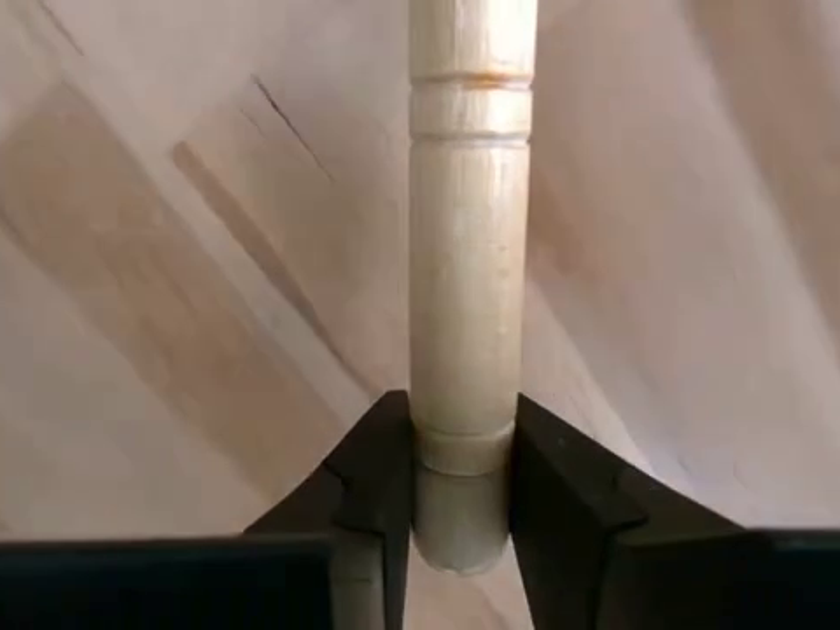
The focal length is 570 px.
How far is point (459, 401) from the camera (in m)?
0.08
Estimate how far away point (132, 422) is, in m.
0.15
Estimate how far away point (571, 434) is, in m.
0.08
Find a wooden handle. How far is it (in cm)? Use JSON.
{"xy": [473, 35], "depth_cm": 6.9}
